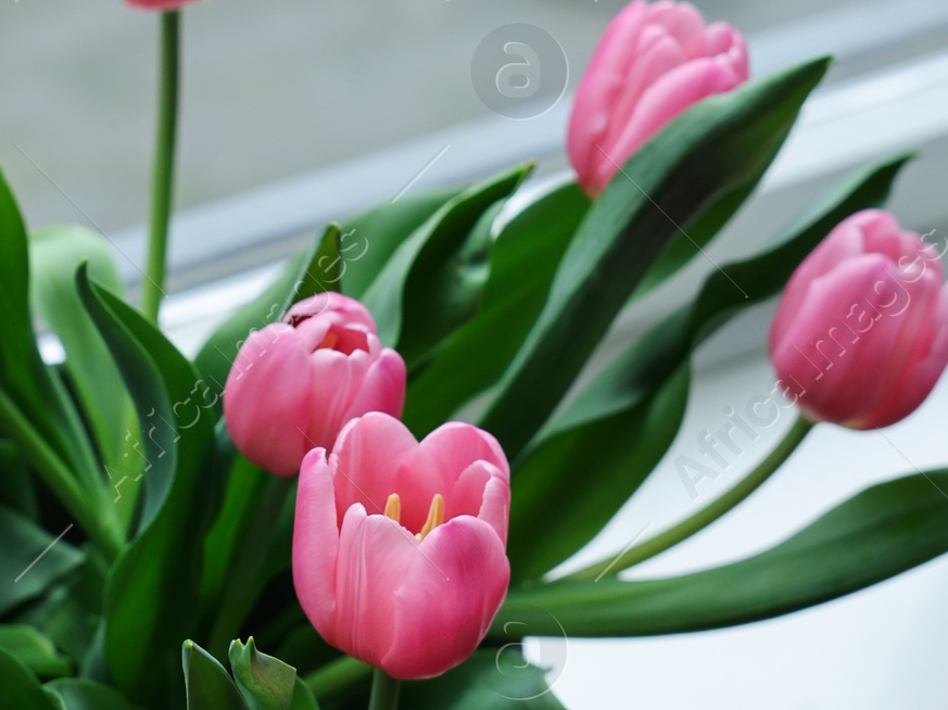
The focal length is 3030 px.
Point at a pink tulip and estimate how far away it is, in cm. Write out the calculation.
Position in the image: (402, 543)
Endpoints: (396, 418), (396, 675)
Apparent span = 675 - 418 = 257 px
Actual span ≈ 5.1 cm
Distance = focal length × actual span / apparent span = 3030 × 5.1 / 257 = 60.1 cm
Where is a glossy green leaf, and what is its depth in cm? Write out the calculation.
Position in the image: (162, 509)
Endpoints: (136, 311), (156, 707)
Apparent span = √((156 - 136)² + (707 - 311)²) = 397 px
Actual span ≈ 9.0 cm
Distance = focal length × actual span / apparent span = 3030 × 9.0 / 397 = 68.7 cm
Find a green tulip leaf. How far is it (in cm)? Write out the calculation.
Position in the image: (649, 394)
Endpoints: (514, 571), (888, 160)
Apparent span = √((888 - 514)² + (571 - 160)²) = 556 px
Actual span ≈ 13.4 cm
Distance = focal length × actual span / apparent span = 3030 × 13.4 / 556 = 73.0 cm
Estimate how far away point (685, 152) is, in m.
0.689
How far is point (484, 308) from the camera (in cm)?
74.9
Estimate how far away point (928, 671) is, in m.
0.985
